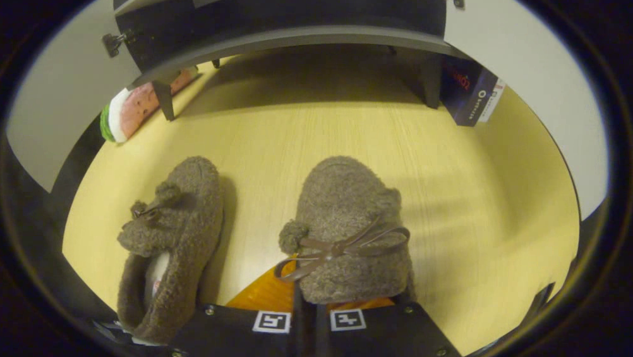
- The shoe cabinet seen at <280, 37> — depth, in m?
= 0.162
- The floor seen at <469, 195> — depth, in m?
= 0.170
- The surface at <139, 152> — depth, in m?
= 0.252
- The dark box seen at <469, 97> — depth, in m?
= 0.182
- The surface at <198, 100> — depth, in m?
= 0.315
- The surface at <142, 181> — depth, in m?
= 0.216
